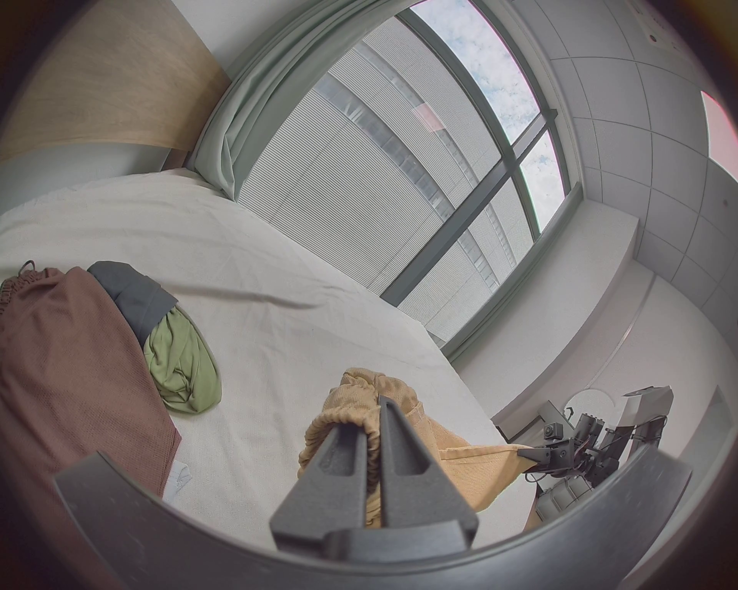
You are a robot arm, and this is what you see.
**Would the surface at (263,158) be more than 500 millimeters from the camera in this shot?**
Yes.

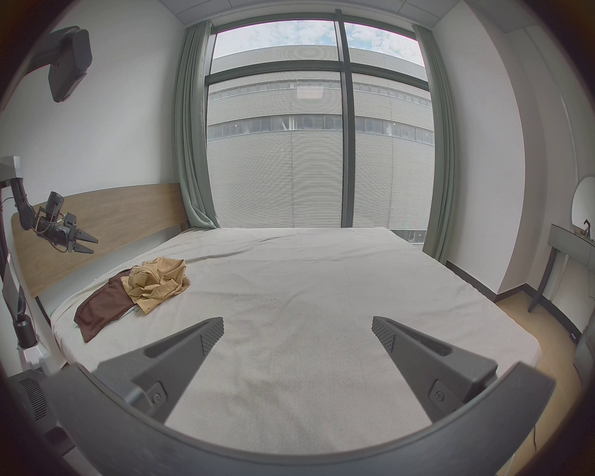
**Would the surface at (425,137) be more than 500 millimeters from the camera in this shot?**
Yes.

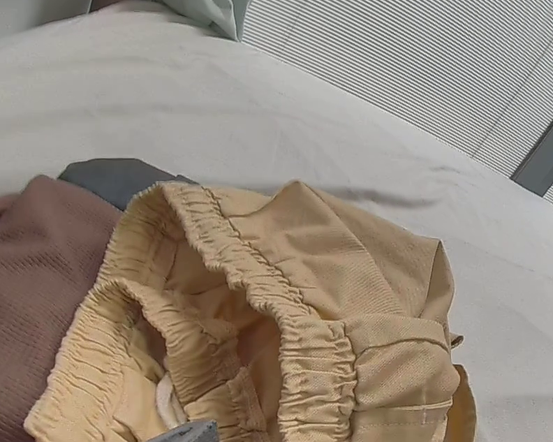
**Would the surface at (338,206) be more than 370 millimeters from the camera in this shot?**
No.

